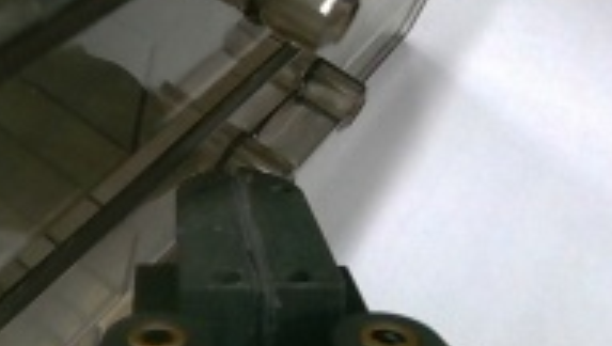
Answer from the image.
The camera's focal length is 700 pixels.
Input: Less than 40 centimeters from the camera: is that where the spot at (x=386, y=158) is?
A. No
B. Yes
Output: B
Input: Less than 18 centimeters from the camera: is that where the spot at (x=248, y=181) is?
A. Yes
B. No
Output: A
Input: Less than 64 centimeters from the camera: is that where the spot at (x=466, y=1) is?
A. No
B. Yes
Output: B
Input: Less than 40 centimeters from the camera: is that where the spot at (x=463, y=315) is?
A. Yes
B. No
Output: A
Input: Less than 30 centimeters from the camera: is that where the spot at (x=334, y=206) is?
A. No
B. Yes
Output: B
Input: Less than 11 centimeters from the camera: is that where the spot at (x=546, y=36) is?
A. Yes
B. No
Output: B
